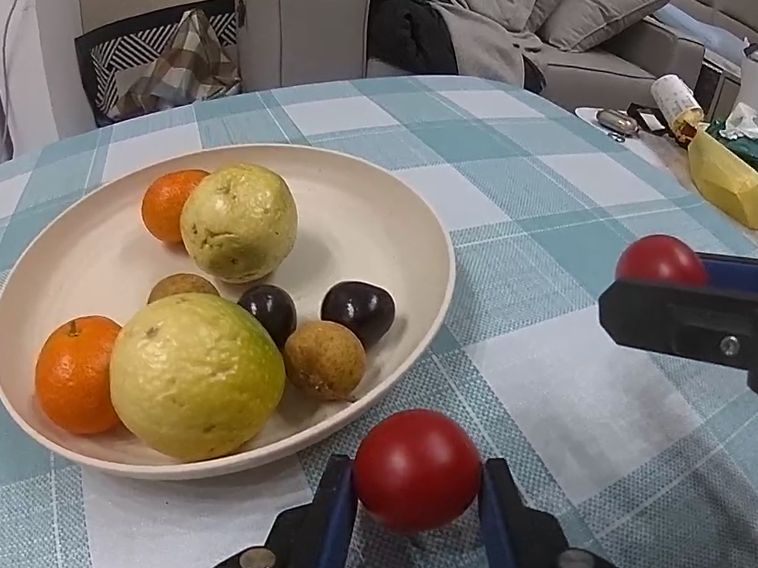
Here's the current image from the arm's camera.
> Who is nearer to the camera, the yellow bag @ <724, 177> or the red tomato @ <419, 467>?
the red tomato
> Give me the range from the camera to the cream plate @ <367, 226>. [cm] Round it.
~23 centimetres
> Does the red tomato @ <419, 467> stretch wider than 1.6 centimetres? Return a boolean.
true
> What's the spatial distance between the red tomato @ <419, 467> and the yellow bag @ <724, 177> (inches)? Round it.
~23 inches
